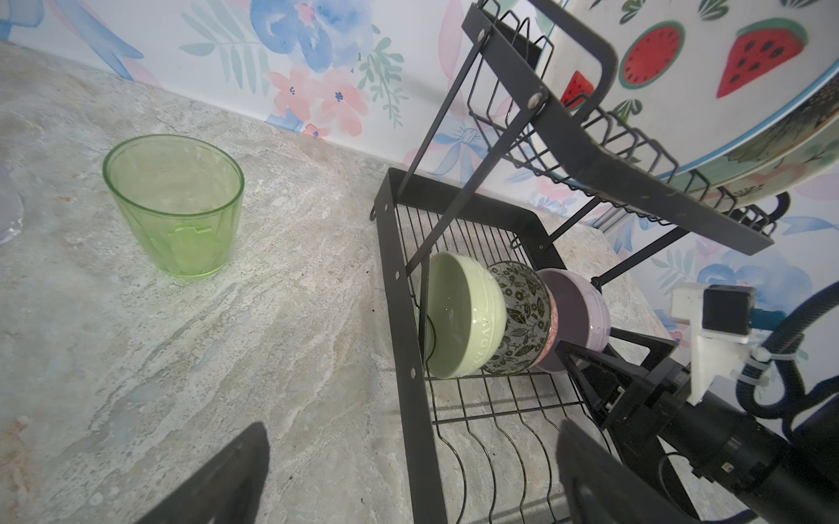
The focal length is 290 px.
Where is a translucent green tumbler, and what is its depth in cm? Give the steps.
Location: (173, 226)
Opposite edges: (160, 268), (179, 136)
Span in pixels = √((179 − 160)² + (268 − 136)²) = 133 px
Actual span ≈ 10.3 cm
Depth = focal length × actual span ÷ span in pixels = 290 × 10.3 ÷ 133 = 22.5 cm
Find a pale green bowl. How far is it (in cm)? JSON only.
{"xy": [467, 310], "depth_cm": 24.9}
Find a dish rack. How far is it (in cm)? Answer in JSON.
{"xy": [482, 421], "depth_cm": 31.9}
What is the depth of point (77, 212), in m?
0.26
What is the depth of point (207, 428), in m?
0.22
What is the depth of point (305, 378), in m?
0.26
